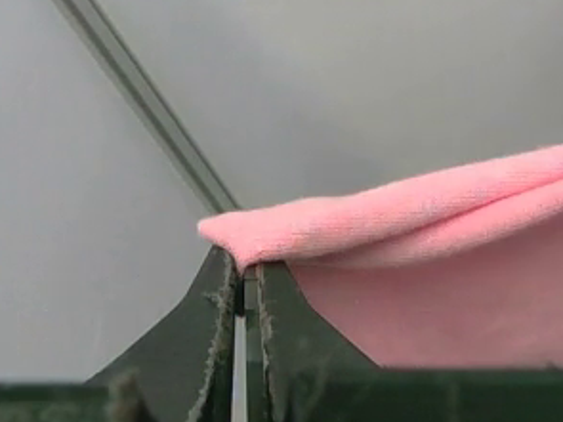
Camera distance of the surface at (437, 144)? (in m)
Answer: It's roughly 0.903 m from the lens.
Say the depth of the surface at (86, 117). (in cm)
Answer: Looks like 73.7 cm.
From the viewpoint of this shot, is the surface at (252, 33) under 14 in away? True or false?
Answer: false
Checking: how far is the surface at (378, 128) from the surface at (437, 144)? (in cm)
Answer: It comes to 7.6 cm.
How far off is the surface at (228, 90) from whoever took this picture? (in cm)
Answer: About 85.3 cm.
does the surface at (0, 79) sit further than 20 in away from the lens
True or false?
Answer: true
